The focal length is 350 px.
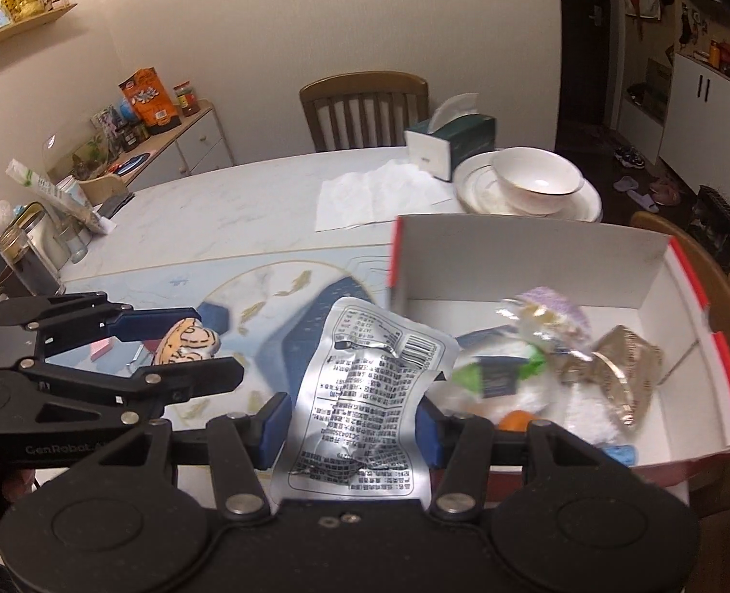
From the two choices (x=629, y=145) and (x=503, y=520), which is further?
(x=629, y=145)

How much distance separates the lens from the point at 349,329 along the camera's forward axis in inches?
6.28

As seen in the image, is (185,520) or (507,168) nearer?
(185,520)

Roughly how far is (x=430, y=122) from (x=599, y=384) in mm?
454

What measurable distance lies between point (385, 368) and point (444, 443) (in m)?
0.052

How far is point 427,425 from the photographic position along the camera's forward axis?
0.110 metres

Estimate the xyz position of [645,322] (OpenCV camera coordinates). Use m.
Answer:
(0.304, 0.023, 0.300)

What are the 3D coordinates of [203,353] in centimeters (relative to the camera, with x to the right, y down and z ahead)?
(-7.7, 2.7, 15.8)

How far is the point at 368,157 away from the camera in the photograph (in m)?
0.621

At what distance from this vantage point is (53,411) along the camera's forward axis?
0.285 ft

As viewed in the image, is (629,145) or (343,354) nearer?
(343,354)

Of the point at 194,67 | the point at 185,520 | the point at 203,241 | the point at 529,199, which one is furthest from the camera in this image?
the point at 194,67

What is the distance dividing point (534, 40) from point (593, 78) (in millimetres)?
1928

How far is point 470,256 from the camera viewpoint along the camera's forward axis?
0.322 m

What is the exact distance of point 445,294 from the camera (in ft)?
1.187

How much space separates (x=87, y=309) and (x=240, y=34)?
1.250 m

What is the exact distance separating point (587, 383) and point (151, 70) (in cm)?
133.5

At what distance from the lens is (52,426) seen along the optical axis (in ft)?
0.258

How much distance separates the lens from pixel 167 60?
3.273ft

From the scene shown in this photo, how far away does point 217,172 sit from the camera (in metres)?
0.703

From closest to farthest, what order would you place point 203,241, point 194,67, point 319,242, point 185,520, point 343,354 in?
point 185,520 < point 343,354 < point 319,242 < point 203,241 < point 194,67

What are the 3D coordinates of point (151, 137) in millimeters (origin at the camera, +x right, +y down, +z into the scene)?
(-750, -581, 1023)

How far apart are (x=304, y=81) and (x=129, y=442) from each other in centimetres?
131.0
